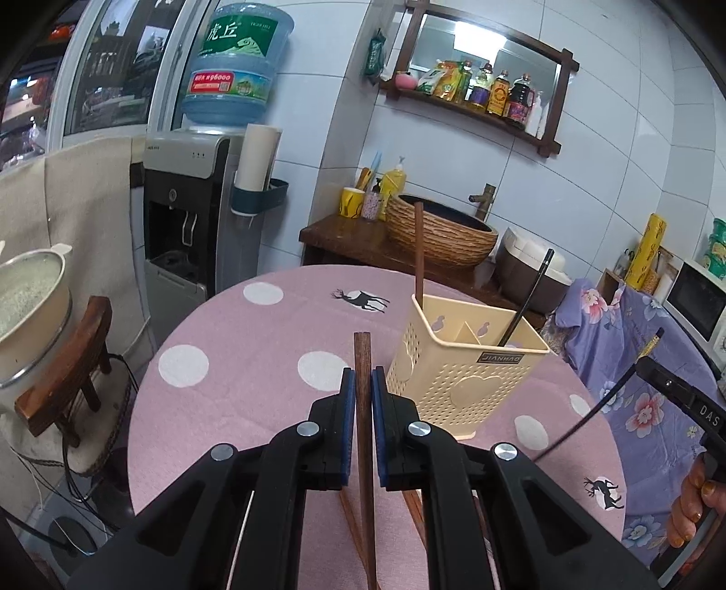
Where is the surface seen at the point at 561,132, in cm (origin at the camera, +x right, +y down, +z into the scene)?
(83.5, -72.9, 78.1)

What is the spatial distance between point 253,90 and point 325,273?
54.1 cm

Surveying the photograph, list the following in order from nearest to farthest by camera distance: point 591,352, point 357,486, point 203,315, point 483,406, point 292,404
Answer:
point 357,486
point 483,406
point 292,404
point 203,315
point 591,352

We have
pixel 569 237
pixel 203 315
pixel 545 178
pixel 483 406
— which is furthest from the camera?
pixel 569 237

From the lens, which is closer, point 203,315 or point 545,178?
point 203,315

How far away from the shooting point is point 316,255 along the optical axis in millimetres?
884

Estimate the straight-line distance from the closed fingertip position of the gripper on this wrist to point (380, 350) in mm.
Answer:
289

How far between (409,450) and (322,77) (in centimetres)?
89.5

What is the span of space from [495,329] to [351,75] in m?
0.81

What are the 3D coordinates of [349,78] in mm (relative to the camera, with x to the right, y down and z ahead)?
(-43, -677, 631)

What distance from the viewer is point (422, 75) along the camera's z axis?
2.731 feet

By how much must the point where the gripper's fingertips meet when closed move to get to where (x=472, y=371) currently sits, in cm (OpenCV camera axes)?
(9.4, 2.2, 9.2)

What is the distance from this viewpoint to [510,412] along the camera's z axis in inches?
14.08

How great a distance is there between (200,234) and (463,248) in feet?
2.38

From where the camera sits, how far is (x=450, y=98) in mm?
794

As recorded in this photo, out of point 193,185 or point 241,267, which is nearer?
point 193,185

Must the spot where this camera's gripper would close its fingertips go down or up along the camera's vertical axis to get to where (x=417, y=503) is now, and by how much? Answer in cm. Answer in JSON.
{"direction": "down", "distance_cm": 15.9}

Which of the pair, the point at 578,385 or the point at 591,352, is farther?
the point at 591,352

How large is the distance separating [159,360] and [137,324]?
2.441 ft

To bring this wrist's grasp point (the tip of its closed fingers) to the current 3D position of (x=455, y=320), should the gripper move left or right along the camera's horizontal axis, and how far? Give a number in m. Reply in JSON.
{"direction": "right", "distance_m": 0.094}

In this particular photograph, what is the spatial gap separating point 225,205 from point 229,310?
38.0 cm

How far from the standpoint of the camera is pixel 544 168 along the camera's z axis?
0.89 m

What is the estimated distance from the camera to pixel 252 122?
2.062 feet

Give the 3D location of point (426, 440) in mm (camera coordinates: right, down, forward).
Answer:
(17, 37, 68)

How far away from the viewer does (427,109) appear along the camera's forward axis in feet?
2.98

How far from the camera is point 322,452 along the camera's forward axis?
0.223ft

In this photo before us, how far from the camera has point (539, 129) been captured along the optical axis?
2.501 feet
